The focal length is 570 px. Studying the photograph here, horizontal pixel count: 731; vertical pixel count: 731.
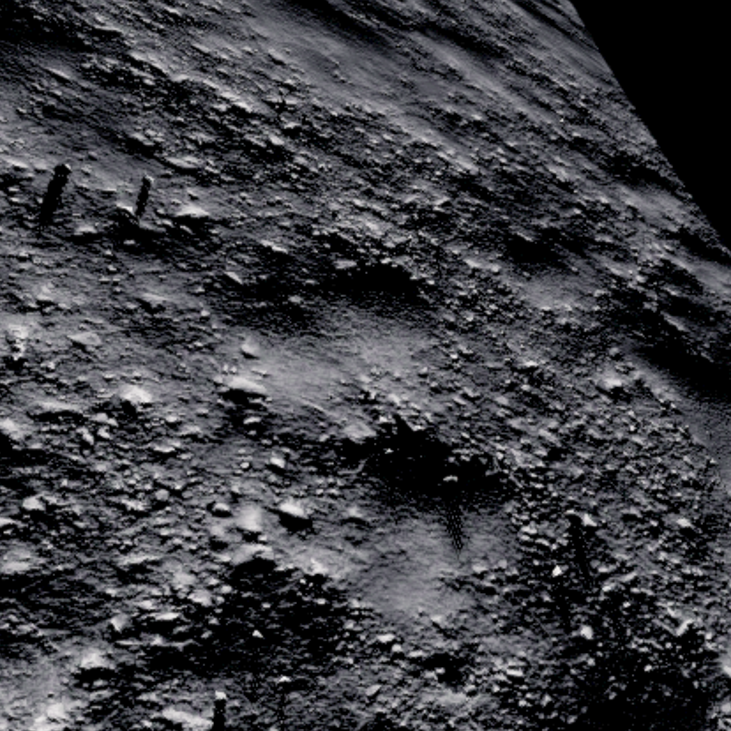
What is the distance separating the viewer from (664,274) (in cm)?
426

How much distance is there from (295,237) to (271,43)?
1921 mm

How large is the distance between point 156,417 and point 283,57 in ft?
9.72

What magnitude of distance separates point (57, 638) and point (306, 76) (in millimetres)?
3581

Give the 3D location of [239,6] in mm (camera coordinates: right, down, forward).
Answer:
(-824, -2413, 4193)

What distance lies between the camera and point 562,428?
2.70 m

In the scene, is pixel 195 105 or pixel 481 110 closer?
pixel 195 105

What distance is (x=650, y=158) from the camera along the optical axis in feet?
19.3

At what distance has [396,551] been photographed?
1.96 meters

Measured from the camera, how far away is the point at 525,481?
7.85 feet

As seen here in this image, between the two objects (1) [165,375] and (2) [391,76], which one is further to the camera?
(2) [391,76]

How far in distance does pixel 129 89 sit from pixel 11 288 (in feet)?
4.91

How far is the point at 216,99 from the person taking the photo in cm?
336

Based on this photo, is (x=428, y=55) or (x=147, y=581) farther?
(x=428, y=55)

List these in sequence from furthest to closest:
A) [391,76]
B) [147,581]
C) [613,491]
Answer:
1. [391,76]
2. [613,491]
3. [147,581]

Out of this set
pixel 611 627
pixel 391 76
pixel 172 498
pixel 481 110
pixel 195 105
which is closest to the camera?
pixel 172 498

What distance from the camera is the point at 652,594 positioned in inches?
88.1

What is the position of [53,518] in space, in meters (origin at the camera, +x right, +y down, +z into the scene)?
(-0.87, 0.44, 1.67)

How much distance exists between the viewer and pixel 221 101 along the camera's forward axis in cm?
337

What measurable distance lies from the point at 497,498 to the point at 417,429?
0.44 meters

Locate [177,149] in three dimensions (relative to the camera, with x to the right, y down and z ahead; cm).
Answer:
(-89, -103, 296)

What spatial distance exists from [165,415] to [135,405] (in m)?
0.10

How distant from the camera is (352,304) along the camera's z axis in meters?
2.71
